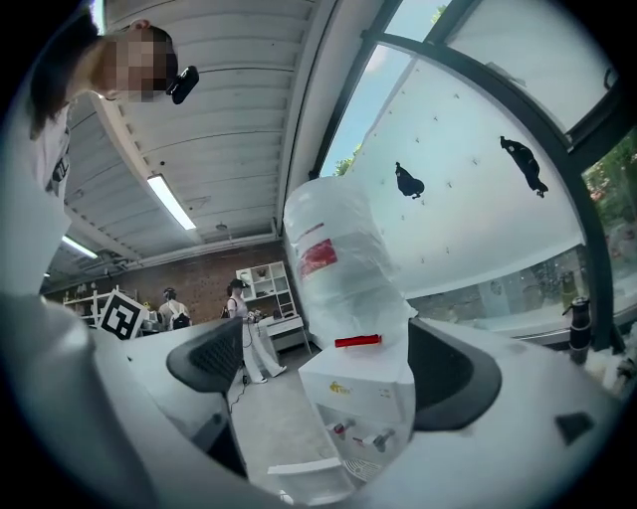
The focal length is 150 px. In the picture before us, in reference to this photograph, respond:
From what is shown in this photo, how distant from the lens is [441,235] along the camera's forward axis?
2.282 feet

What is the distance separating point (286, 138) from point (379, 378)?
6.886 feet

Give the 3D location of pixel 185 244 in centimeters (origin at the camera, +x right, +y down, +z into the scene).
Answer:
(-318.0, -13.9, 285.3)

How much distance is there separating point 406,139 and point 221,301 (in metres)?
4.037

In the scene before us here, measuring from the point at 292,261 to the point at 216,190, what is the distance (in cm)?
205.7

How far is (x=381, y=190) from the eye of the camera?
40.92 inches

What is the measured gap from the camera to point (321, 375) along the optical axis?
0.903 ft

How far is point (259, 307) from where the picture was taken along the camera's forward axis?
3.074 metres

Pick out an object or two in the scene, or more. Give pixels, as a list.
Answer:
- dispenser (363, 398)

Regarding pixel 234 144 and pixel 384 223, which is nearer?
pixel 384 223

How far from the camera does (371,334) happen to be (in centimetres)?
28.1

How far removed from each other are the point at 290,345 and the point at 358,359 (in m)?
3.311

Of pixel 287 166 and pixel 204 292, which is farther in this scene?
pixel 204 292

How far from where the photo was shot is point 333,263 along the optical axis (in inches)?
12.54

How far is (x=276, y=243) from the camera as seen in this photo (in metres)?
3.834

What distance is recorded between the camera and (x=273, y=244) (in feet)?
12.464

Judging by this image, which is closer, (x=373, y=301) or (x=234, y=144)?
(x=373, y=301)

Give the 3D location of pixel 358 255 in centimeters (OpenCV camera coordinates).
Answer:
(8.2, 1.3, 30.8)
